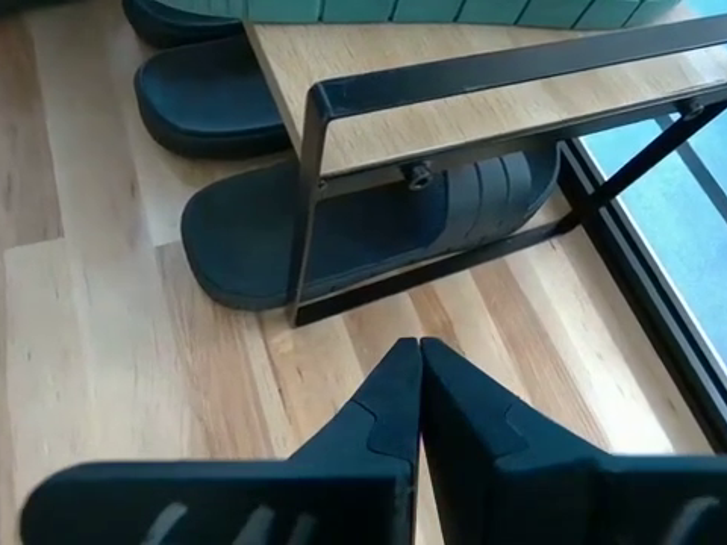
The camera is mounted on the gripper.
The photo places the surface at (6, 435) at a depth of 0.24 m.
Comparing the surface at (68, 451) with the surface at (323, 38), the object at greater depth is the surface at (68, 451).
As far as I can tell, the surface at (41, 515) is 0.04 m from the camera.
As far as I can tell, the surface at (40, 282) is 0.27 m from the camera.
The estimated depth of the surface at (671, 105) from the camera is 0.20 m.
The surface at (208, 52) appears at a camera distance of 0.32 m.
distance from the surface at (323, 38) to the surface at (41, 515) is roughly 0.17 m
